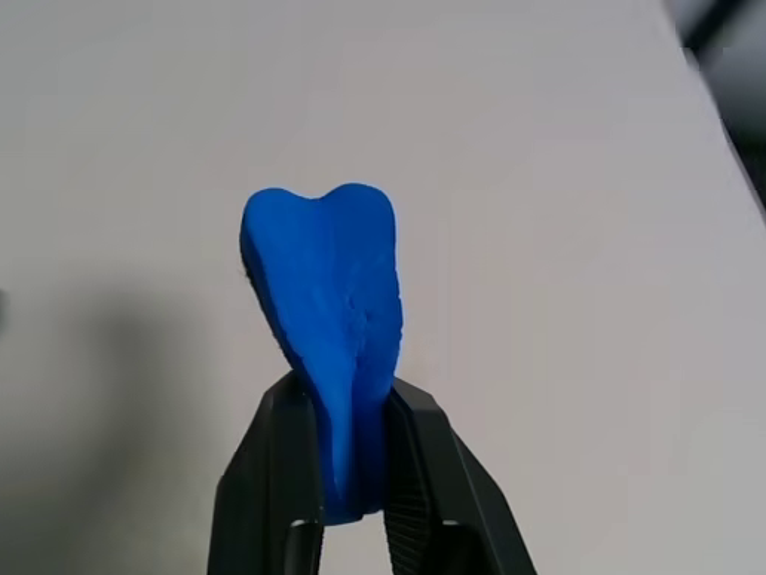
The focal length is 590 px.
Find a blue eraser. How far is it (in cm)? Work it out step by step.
Pixel: (318, 256)
Edge pixels: (315, 200), (340, 521)
Span in pixels = √((340 - 315)² + (521 - 200)²) = 322 px
True span ≈ 6.8 cm
Distance from the camera = focal length × true span / span in pixels = 590 × 6.8 / 322 = 12.5 cm
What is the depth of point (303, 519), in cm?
8.5
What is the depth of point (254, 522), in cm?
8.7
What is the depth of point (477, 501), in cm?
9.1
